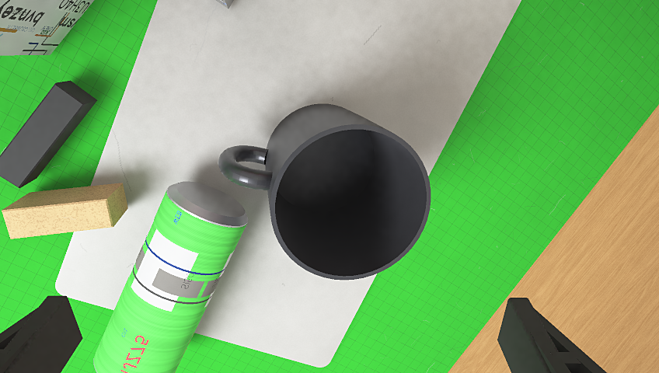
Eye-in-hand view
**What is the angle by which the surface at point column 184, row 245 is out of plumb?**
approximately 80 deg

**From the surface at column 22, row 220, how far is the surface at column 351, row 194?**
approximately 20.2 centimetres

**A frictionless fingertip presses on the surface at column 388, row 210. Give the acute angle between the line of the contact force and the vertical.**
approximately 89 deg

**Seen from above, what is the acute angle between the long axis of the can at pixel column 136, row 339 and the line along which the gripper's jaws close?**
approximately 63 deg

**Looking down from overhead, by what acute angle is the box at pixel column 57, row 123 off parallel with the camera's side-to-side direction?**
approximately 48 deg

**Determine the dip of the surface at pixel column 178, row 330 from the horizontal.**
approximately 32 deg

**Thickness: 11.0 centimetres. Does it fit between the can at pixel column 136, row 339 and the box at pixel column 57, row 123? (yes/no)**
no

